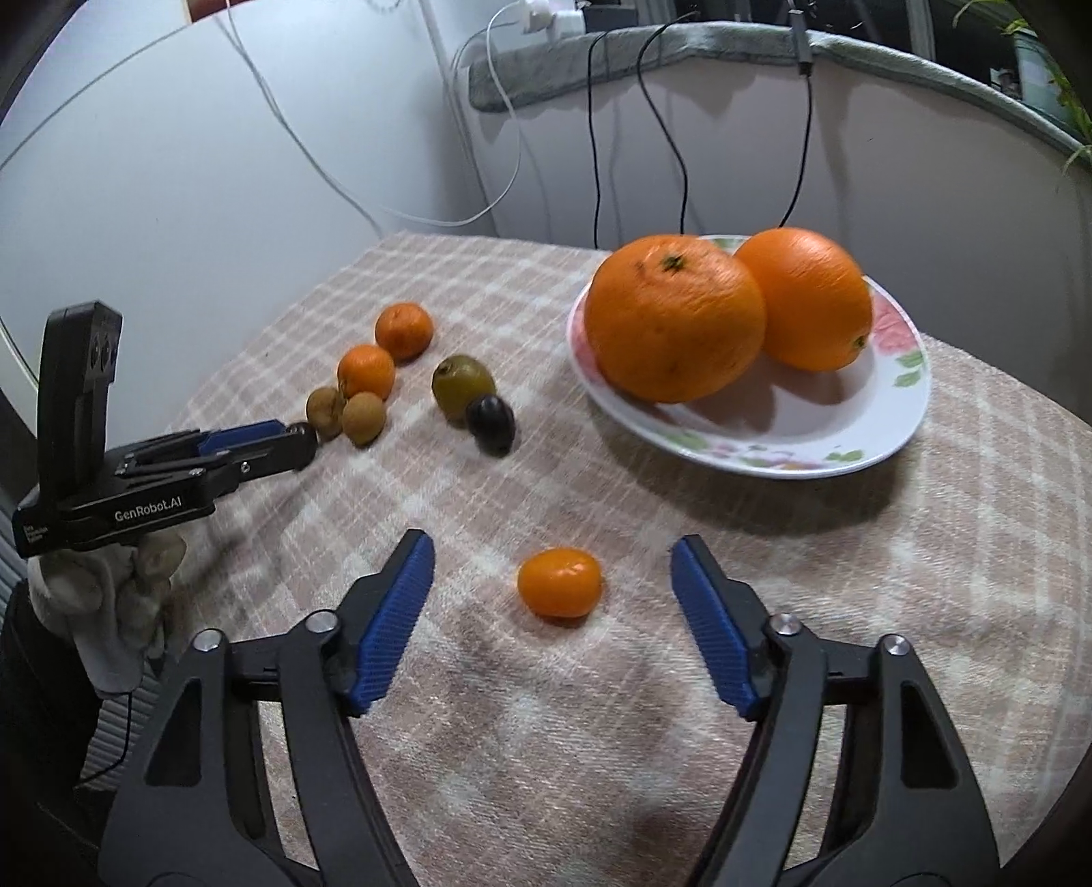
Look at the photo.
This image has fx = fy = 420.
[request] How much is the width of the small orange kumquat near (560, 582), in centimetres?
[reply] 2.8
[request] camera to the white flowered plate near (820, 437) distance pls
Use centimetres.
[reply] 14.3
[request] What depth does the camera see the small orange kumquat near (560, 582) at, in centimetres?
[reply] 12.7
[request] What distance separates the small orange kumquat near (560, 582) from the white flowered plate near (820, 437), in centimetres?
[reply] 11.5
